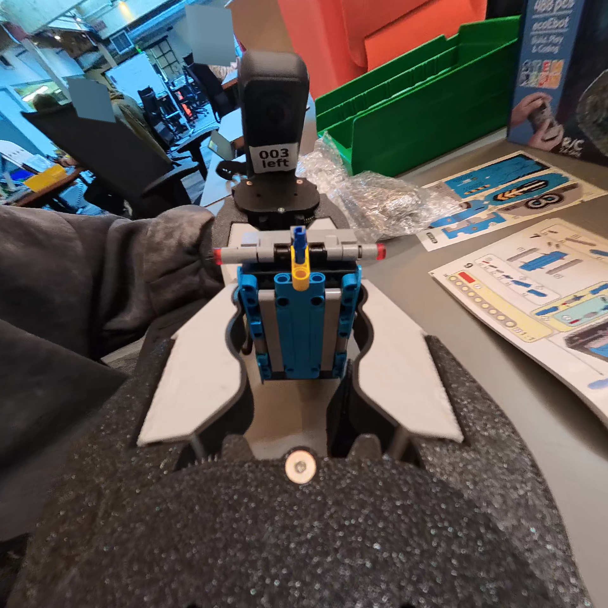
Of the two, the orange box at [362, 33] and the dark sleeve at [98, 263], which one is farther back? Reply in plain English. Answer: My answer is the orange box.
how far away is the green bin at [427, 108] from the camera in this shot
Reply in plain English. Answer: It's about 13.2 inches away.
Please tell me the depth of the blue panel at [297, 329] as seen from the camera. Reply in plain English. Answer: 5.3 inches.
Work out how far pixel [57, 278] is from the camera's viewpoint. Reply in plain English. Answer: It's 11.7 inches away.
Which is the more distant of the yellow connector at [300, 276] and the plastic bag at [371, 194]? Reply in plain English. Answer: The plastic bag, by depth.
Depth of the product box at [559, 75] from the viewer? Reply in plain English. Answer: The camera is 10.4 inches from the product box at [559, 75].
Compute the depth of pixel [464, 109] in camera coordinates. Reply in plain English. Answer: Looks like 13.7 inches.
